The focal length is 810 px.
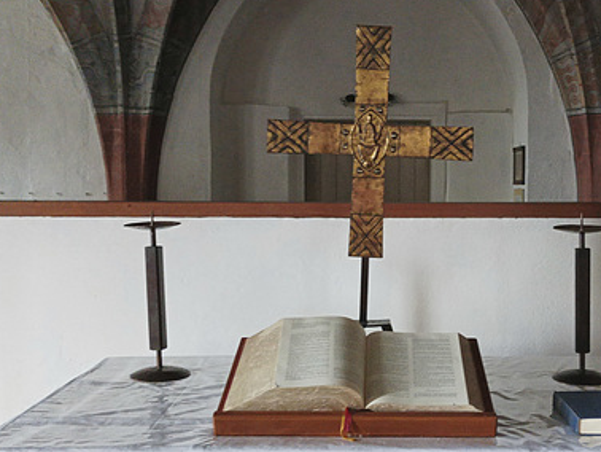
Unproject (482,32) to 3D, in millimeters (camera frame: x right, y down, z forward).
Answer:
(1887, -2005, 8286)

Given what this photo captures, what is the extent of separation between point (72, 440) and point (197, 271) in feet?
5.21

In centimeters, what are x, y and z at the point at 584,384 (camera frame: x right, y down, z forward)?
(94, 52, 259)

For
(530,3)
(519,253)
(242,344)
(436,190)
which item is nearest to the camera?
(242,344)

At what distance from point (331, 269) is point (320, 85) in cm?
508

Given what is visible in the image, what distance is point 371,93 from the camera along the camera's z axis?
2.61 meters

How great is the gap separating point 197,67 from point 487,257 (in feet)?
16.3

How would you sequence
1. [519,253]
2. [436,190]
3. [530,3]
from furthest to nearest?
[436,190]
[530,3]
[519,253]

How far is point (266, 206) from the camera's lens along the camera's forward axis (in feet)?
12.0

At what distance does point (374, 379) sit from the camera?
7.35 feet

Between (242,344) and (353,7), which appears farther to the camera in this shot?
(353,7)

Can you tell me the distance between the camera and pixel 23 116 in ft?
27.6

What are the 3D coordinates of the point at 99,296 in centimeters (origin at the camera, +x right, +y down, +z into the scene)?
(-91, 32, 379)

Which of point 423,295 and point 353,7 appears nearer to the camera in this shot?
point 423,295

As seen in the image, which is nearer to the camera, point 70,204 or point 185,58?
point 70,204

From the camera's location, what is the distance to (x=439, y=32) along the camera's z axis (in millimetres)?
8301

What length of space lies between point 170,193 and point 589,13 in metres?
4.28

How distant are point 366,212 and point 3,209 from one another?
1898 millimetres

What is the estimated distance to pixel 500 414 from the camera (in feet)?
7.52

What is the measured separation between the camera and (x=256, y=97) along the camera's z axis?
27.8 feet

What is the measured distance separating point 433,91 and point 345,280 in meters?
5.16

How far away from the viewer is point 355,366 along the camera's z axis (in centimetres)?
222

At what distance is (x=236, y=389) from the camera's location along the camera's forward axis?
7.44 ft
